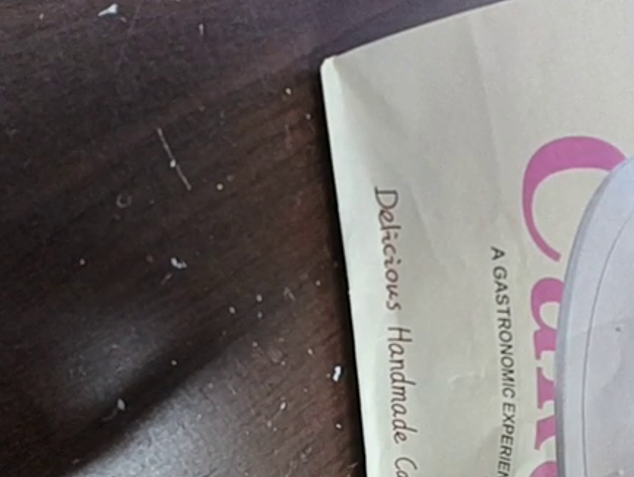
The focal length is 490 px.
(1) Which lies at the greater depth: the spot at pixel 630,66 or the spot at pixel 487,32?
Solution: the spot at pixel 487,32
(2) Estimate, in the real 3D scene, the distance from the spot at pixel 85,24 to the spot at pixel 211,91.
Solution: 40 mm
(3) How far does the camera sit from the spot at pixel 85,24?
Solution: 107 mm
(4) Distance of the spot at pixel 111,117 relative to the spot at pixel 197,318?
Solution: 58 mm
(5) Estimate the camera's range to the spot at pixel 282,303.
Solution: 147 mm
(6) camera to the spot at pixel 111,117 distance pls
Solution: 113 mm
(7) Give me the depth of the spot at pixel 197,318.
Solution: 129 mm
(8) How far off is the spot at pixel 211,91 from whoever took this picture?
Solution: 131 mm
